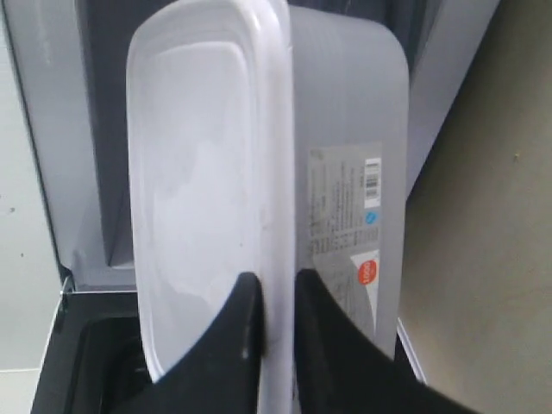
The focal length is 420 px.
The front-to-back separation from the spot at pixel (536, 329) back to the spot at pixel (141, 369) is 9.7 centimetres.
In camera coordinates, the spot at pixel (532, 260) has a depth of 21.5 centimetres.
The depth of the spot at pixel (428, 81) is 23.4 centimetres.
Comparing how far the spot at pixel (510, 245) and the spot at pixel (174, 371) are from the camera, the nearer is the spot at pixel (174, 371).
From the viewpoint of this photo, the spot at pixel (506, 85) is 24.1 centimetres away.
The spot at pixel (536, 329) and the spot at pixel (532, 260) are 3.3 centimetres apart.
